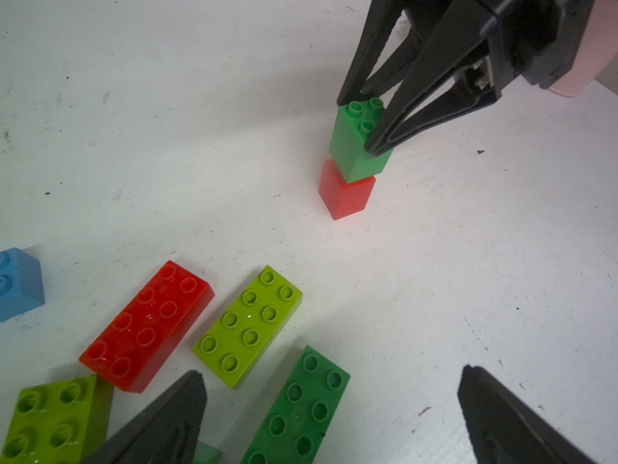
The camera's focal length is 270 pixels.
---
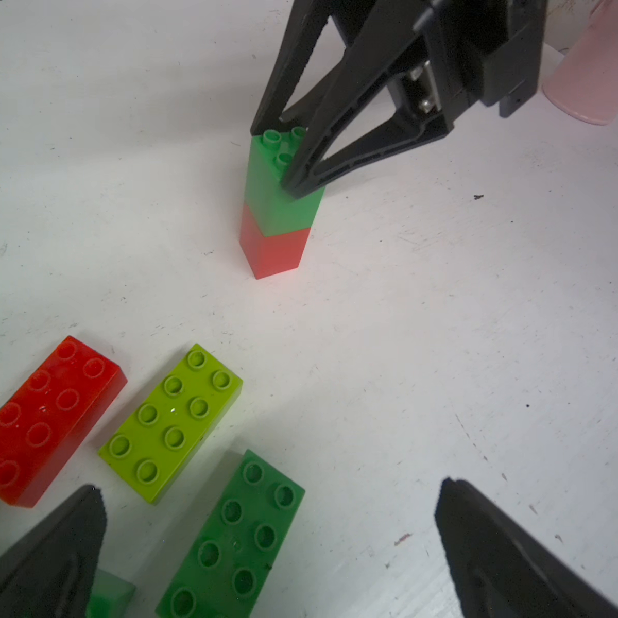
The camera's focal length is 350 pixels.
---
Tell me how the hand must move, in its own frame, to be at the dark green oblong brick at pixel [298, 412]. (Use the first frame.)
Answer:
Roughly 2.1 centimetres left, 5.9 centimetres down and 2.5 centimetres forward.
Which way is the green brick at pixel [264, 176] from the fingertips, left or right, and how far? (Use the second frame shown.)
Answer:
Probably 0.6 centimetres left.
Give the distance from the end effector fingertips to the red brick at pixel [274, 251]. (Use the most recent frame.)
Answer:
Distance is 14.2 centimetres.
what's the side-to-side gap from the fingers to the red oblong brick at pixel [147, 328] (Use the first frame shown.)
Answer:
My estimate is 10.5 centimetres left.
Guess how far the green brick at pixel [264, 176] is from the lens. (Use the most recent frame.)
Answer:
Its depth is about 17.7 centimetres.
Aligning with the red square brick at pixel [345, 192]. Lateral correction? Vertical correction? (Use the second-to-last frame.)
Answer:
0.7 centimetres right and 2.1 centimetres up should do it.
